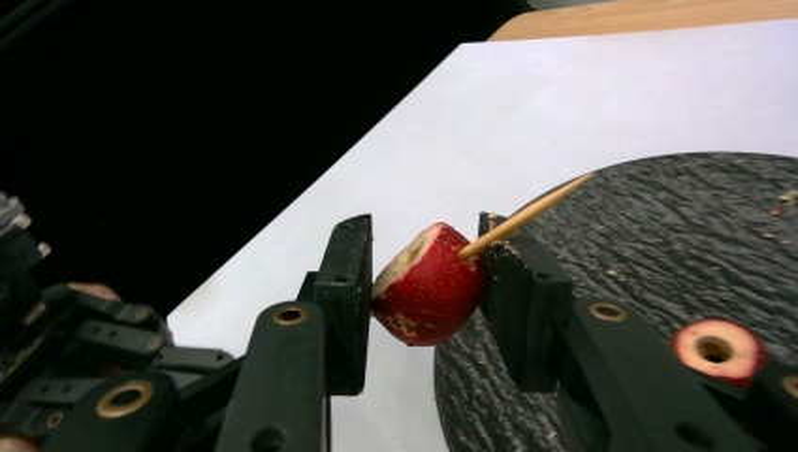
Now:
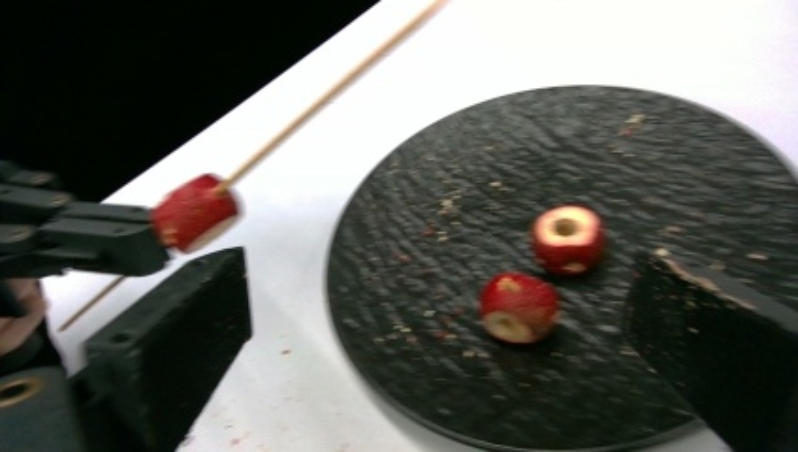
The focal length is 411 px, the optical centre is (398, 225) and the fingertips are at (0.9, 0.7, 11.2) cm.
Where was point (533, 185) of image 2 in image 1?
[658, 276]
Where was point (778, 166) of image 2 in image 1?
out of view
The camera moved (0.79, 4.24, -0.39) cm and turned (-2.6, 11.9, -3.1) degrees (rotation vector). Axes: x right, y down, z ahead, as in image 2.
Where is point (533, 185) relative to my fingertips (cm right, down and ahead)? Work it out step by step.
Same point in image 1: (658, 276)
Lens distortion: small
Without the rotation = (658, 276) rotated by (2.6, -11.9, 3.1) degrees = (548, 263)
Disparity in y = 263 − 185 = 78 px
Pixels from centre = 263 − 225 = 38 px
Depth = (focal length × move down − pixels from centre × move ahead) / disparity = (411 × 4.24 − 38 × (-0.39)) / 78 = (1742.64 − (-14.82)) / 78 = 1757.46 / 78 = 22.5 cm
Right of the camera = (x − centre x) × depth / focal length = (533 − 398) × 22.5 / 411 = 7.4 cm
Down from the camera = (y − centre y) × depth / focal length = (185 − 225) × 22.5 / 411 = -2.2 cm
Offset = (right, down, depth) − fingertips = (7.4, -2.2, 22.5) − (0.9, 0.7, 11.2) = (6.5, -2.9, 11.3) cm
Would the fingertips close on that exact spot? no
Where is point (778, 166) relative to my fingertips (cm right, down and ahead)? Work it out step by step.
Same point in image 1: out of view, so can't triangulate
Estimated depth ≈ 16.5 cm
Right of the camera = (x − centre x) × depth / focal length = (778 − 398) × 16.5 / 411 = 15.3 cm
Down from the camera = (y − centre y) × depth / focal length = (166 − 225) × 16.5 / 411 = -2.4 cm
Offset = (right, down, depth) − fingertips = (15.3, -2.4, 16.5) − (0.9, 0.7, 11.2) = (14.4, -3.1, 5.3) cm
Would the fingertips close on that exact spot? no
